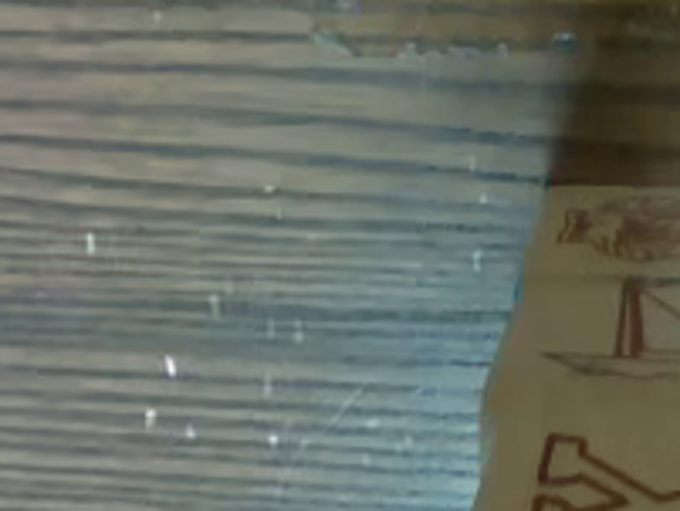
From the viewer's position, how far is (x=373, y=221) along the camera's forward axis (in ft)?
0.541

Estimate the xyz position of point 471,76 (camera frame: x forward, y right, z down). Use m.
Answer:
(0.151, 0.018, -0.025)

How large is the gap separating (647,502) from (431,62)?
0.085 meters

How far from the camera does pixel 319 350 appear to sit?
177mm

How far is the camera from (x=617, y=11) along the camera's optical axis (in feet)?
0.464

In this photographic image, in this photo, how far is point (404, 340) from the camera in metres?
0.172

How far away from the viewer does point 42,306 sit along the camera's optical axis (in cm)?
18.7

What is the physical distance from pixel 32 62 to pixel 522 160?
2.79 inches

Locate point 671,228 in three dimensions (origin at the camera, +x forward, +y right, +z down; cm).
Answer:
(13.6, 4.2, -0.3)

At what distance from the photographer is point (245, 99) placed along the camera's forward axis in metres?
0.163

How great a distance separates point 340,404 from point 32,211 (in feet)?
0.178

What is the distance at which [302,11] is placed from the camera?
0.508 feet

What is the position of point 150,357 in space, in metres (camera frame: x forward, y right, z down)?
(0.186, -0.028, 0.016)

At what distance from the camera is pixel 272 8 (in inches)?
6.14

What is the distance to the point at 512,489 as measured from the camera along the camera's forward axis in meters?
0.085
